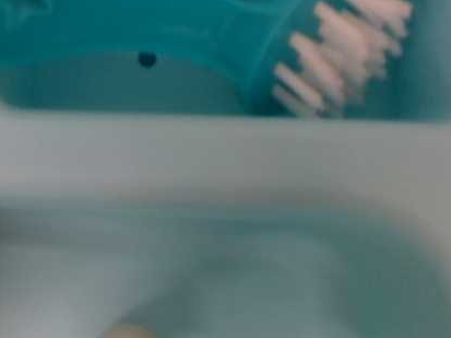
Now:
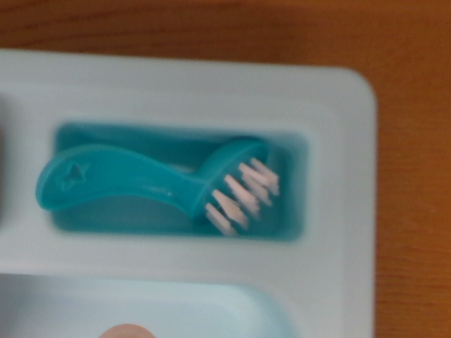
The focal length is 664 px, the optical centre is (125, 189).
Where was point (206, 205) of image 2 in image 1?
[277, 66]
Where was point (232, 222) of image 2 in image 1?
[322, 96]
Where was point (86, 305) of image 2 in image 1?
[64, 265]
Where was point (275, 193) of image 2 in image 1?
[397, 49]
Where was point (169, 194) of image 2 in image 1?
[209, 44]
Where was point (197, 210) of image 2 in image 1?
[258, 78]
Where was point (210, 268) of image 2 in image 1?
[293, 171]
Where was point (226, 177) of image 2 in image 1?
[316, 6]
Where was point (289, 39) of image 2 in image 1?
out of view
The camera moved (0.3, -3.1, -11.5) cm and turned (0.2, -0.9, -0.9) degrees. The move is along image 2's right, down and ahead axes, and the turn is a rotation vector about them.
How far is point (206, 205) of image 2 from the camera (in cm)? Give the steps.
Match in image 1: (277, 66)
Lens distortion: small
Without the rotation = (277, 66) rotated by (-0.2, 0.9, 0.9) degrees = (290, 70)
Disparity in y = 70 - 205 = -135 px
Pixels from centre = 70 - 189 = -119 px
Depth = (focal length * move down - pixels from centre * move ahead) / disparity = (664 * (-3.1) - (-119) * (-11.5)) / (-135) = (-2058.4 - 1368.5) / (-135) = -3426.9 / (-135) = 25.4 cm
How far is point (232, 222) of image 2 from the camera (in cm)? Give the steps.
Match in image 1: (322, 96)
Lens distortion: small
Without the rotation = (322, 96) rotated by (-0.2, 0.9, 0.9) degrees = (335, 101)
Disparity in y = 101 - 222 = -121 px
Pixels from centre = 101 - 189 = -88 px
Depth = (focal length * move down - pixels from centre * move ahead) / disparity = (664 * (-3.1) - (-88) * (-11.5)) / (-121) = (-2058.4 - 1012) / (-121) = -3070.4 / (-121) = 25.4 cm
